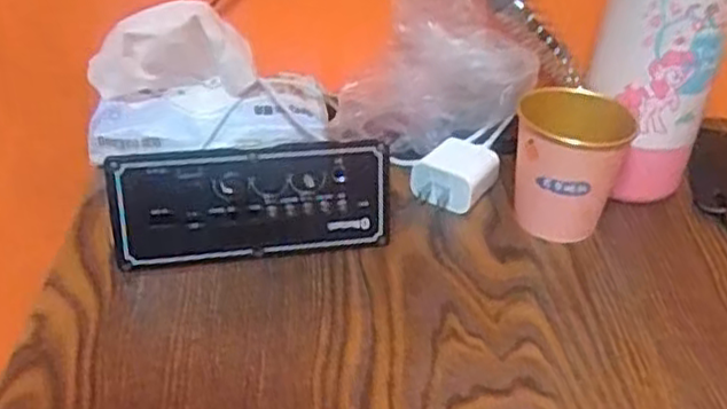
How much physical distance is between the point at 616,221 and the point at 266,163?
0.218m

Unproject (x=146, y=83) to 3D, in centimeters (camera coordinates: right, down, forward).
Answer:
(-13.9, -7.8, 50.5)

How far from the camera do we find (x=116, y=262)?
42.9cm

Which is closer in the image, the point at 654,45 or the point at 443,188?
the point at 654,45

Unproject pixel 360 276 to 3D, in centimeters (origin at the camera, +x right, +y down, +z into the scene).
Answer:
(-0.2, 3.9, 43.1)

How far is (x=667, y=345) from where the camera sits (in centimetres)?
40.3

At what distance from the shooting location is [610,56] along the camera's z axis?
1.482 feet

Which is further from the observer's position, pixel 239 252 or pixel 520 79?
pixel 520 79

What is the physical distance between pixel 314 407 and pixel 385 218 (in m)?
0.125

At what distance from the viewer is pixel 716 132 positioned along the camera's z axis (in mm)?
571

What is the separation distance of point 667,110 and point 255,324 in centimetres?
25.9

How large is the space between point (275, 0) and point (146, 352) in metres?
0.259

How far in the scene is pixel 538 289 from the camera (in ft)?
1.411

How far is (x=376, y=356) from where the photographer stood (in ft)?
1.260

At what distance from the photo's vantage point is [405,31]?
19.44 inches

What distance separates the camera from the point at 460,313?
414mm

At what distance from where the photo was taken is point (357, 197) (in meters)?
0.435

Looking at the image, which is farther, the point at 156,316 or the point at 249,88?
the point at 249,88

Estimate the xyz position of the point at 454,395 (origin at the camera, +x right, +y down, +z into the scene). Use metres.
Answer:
(0.042, 0.089, 0.370)

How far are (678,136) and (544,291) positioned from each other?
12.8 cm

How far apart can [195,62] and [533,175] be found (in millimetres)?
215
